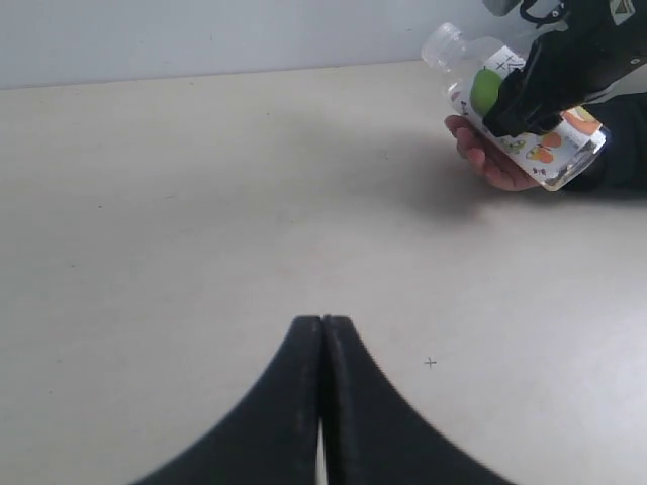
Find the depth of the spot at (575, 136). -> 407 millimeters
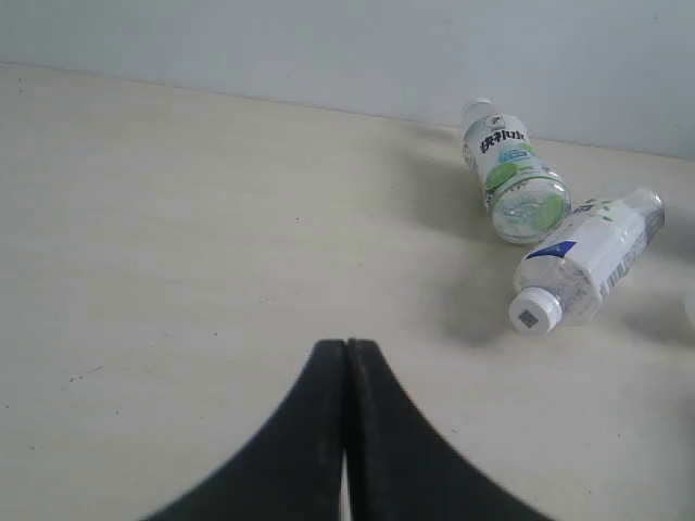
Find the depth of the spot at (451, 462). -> 72 millimeters
